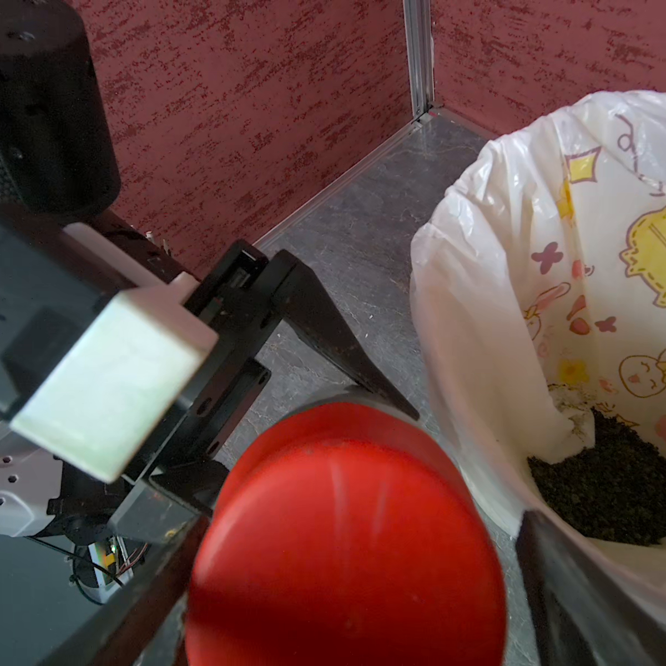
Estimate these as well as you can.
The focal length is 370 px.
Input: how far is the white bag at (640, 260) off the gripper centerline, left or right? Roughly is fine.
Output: 19 cm right
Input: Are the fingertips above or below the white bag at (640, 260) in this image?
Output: below
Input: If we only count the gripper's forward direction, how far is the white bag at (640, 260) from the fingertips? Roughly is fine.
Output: 19 cm
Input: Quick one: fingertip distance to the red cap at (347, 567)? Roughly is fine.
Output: 2 cm
